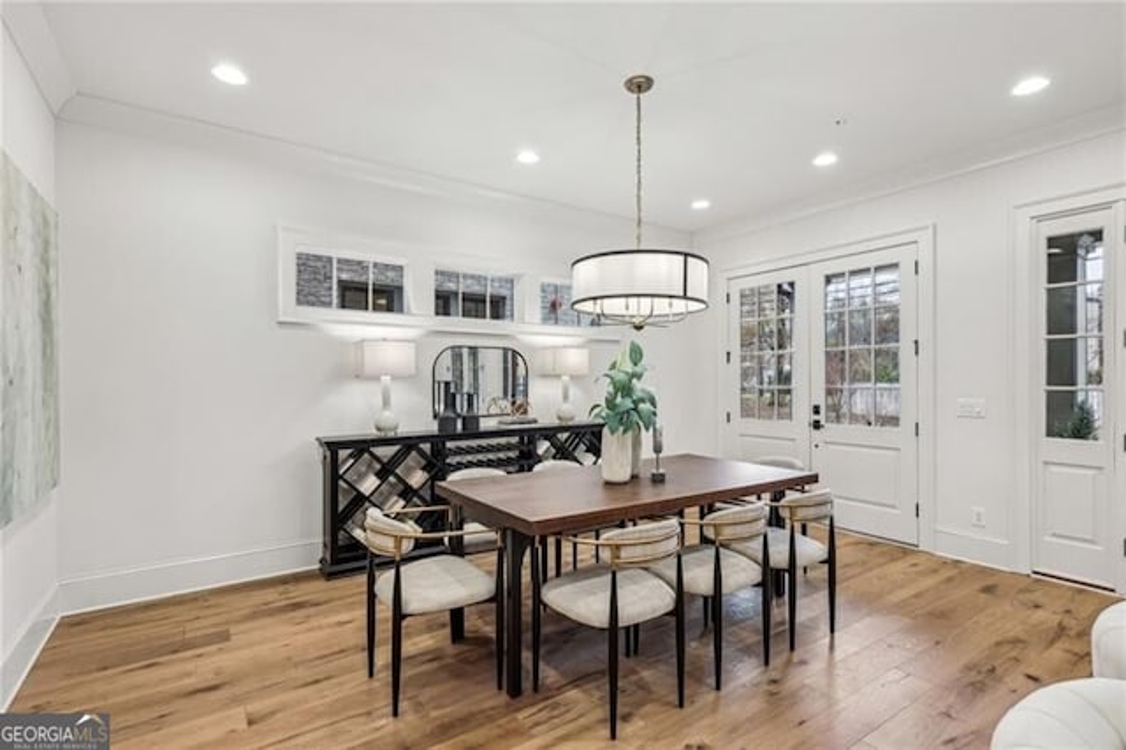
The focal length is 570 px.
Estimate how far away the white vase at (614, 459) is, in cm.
302.9
